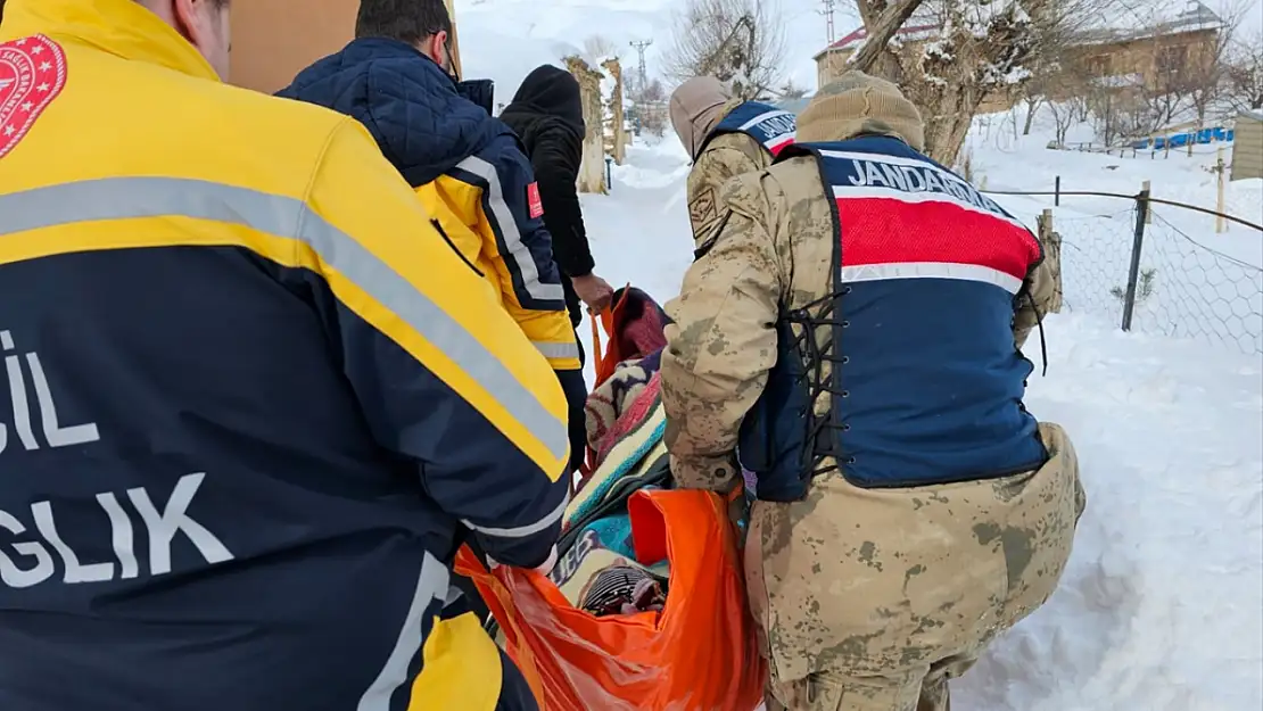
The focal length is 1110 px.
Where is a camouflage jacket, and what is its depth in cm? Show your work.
Position in the image: (749, 307)
Edge pixels: (669, 447), (828, 201)
Size in pixels = sqrt((828 - 669)^2 + (447 - 201)^2) = 293 px
True size: about 49.6 cm
Distance = focal length * true size / size in pixels = 1110 * 49.6 / 293 = 187.9 cm
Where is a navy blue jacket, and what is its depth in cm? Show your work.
Position in the image: (460, 167)
Edge pixels: (357, 42), (585, 444)
Size in pixels = sqrt((585 - 357)^2 + (444 - 42)^2) = 462 px
True size: about 92.6 cm
Distance = focal length * true size / size in pixels = 1110 * 92.6 / 462 = 222.5 cm
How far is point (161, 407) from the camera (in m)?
1.25
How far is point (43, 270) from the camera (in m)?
1.23
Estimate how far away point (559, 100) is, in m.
3.25
